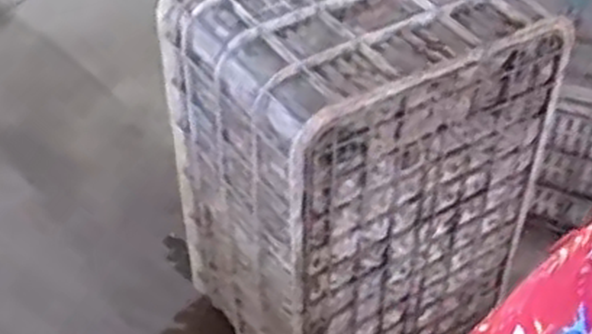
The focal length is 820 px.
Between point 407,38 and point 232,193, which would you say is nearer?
point 407,38

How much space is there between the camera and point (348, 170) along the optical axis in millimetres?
776

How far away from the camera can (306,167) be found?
0.740 m

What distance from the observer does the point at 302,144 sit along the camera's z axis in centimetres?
71.7

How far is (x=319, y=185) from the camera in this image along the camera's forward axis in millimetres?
767

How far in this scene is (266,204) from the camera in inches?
32.92

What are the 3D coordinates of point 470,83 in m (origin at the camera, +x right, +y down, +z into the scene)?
(0.172, -0.082, 0.805)

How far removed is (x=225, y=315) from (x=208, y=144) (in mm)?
314

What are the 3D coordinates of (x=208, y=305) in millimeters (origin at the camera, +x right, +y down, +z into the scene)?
(-127, 200, 1171)

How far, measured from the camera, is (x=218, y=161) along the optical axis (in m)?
0.918

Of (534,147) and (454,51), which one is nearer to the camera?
(454,51)

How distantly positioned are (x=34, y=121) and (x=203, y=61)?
0.726m

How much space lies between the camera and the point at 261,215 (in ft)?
2.823

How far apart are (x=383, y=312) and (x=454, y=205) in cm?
15.7

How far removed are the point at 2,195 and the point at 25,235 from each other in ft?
0.319

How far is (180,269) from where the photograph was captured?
4.139 ft

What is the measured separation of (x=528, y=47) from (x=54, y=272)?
2.687ft

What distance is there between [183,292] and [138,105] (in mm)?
402

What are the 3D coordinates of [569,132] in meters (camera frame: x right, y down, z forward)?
(0.401, -0.050, 1.199)

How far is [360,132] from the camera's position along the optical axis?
0.751 meters
